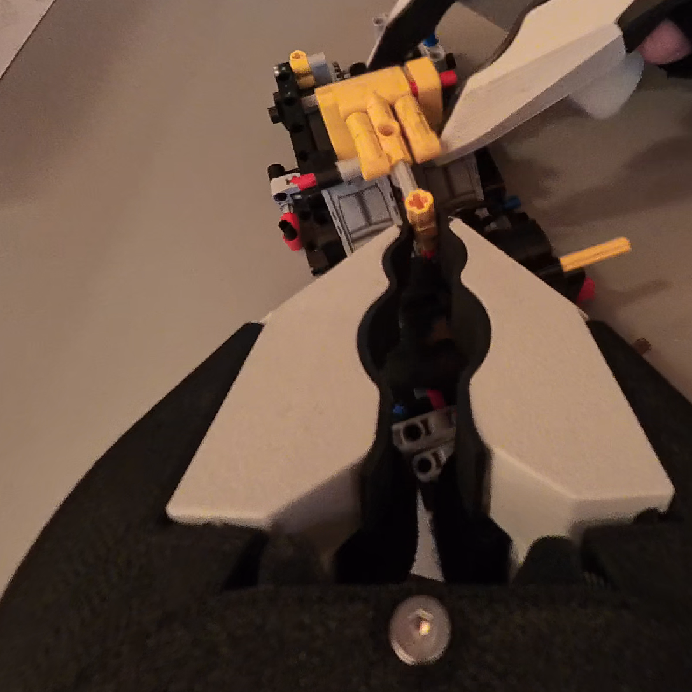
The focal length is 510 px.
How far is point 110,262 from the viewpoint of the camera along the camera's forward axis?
249 millimetres

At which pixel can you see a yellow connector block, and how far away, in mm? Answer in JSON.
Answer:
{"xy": [370, 115], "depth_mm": 152}

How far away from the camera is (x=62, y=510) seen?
0.08 m

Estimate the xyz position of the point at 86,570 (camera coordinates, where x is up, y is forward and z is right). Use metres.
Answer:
(-0.024, 0.068, -0.028)

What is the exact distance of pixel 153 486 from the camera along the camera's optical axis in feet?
0.25

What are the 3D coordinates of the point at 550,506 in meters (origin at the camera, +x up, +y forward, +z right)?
(-0.020, 0.066, 0.027)

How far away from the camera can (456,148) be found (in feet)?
0.48

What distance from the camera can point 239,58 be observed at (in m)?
0.28

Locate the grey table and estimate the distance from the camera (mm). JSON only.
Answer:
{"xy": [119, 125], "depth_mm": 280}

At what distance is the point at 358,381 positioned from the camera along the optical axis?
0.09 m

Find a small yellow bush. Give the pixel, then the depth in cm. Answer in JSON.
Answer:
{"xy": [419, 211], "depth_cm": 12.9}

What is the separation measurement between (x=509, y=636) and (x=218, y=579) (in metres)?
0.03

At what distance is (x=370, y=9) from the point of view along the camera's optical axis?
262 millimetres

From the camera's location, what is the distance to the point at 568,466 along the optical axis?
2.69 inches
